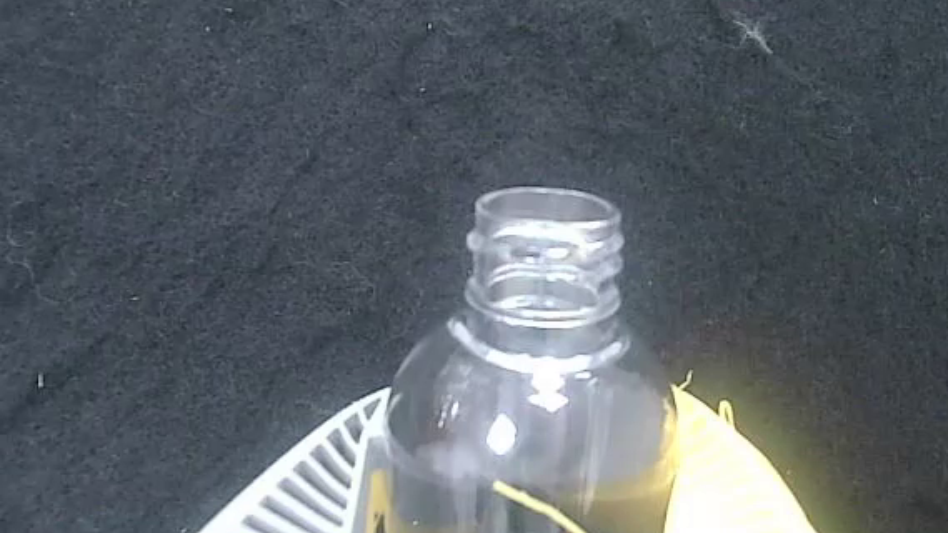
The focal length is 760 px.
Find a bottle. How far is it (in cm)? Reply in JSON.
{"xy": [530, 393], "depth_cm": 10.4}
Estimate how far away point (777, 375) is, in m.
0.192
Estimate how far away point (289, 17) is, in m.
0.201
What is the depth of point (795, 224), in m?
0.207
